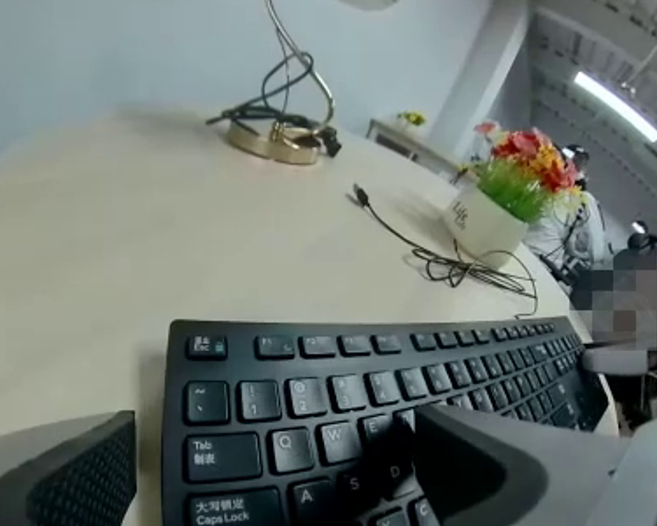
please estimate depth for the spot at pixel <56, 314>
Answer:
0.09 meters.
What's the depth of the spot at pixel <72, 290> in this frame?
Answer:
0.11 meters.
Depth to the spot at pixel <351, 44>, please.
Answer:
1.21 meters.
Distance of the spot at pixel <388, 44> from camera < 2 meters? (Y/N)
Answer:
Y.
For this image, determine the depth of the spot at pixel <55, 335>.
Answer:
0.09 meters.
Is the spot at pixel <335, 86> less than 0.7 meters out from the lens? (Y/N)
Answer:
N.
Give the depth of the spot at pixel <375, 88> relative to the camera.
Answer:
1.61 meters.
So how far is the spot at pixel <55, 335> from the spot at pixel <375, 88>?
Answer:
1.99 meters.
